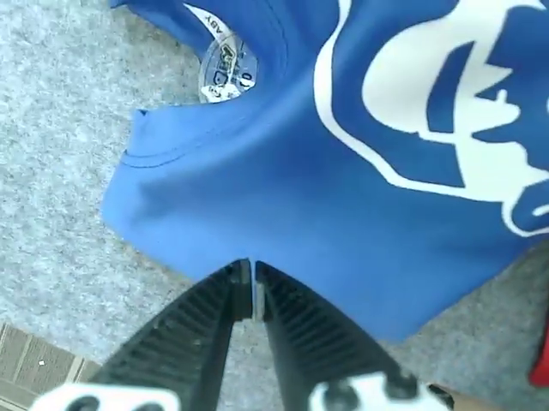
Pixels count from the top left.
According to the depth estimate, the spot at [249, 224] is 0.164 metres from the camera.
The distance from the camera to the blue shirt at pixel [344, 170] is 0.145 metres.
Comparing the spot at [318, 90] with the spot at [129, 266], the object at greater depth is the spot at [129, 266].
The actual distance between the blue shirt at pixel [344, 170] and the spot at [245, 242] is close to 0.053 metres.
